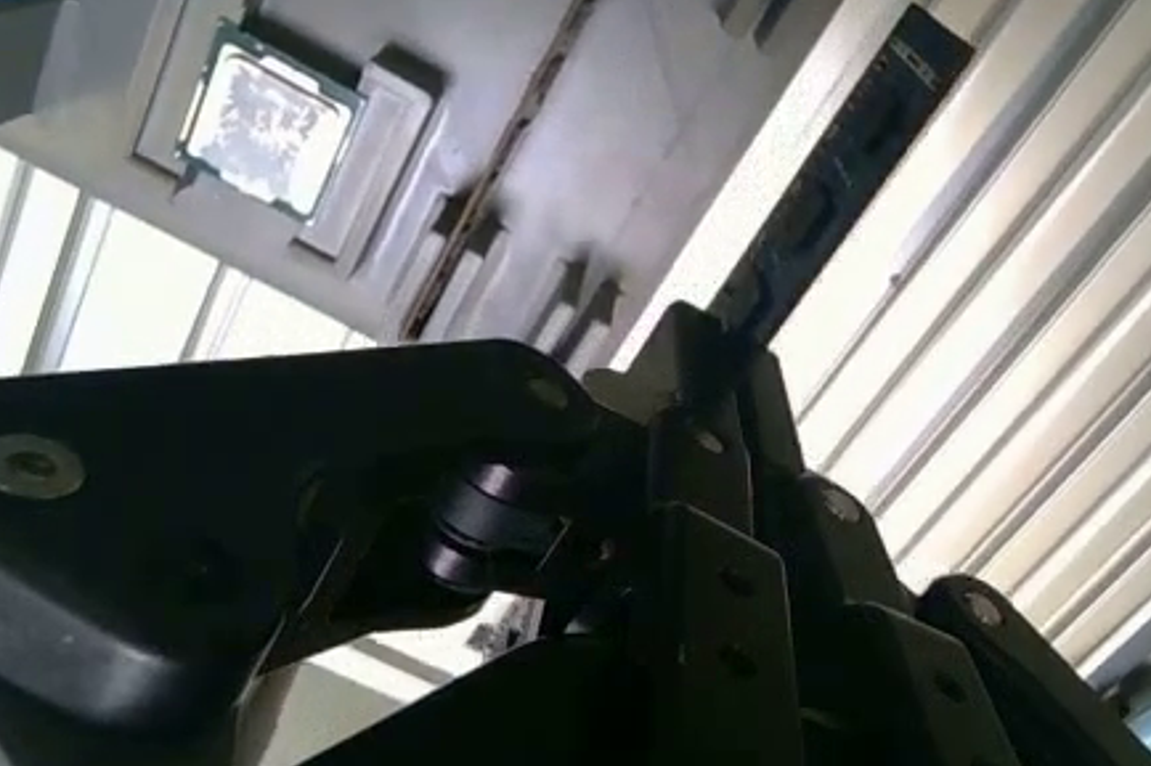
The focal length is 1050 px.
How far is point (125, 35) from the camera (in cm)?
25.2
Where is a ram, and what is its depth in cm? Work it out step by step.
Location: (847, 160)
Edges: (728, 340), (943, 28)
Size in pixels = sqrt((943 - 728)**2 + (340 - 28)**2) = 379 px
Real size ~ 4.9 cm
Depth = focal length * real size / size in pixels = 1050 * 4.9 / 379 = 13.6 cm
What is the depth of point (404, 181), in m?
0.265
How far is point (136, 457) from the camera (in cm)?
7.8
